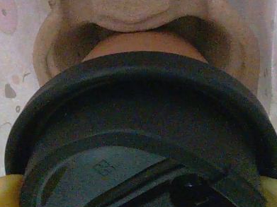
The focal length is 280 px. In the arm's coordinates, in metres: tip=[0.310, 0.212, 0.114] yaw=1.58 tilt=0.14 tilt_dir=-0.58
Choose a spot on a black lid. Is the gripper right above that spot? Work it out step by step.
Black lid: pixel (142, 153)
Going straight down, the gripper lands at: (137, 188)
Offset right in the picture ≈ 0.002 m
Offset up in the picture ≈ 0.029 m
Picture right, in the arm's axes = (cos(yaw), sin(yaw)) = (cos(1.58), sin(1.58)) = (-0.009, 1.000)
Picture up, in the arm's axes = (-sin(yaw), cos(yaw)) = (-1.000, -0.009)
Move = offset right × picture right + offset up × picture up = 0.002 × (-0.009, 1.000) + 0.029 × (-1.000, -0.009) = (-0.029, 0.002) m
Goal = tip + move = (0.310, 0.212) + (-0.029, 0.002) = (0.281, 0.214) m
Distance to move = √((-0.029)² + 0.002²) = 0.029 m
Lined up (within 0.02 m)? 0.029 ≥ 0.02, so no
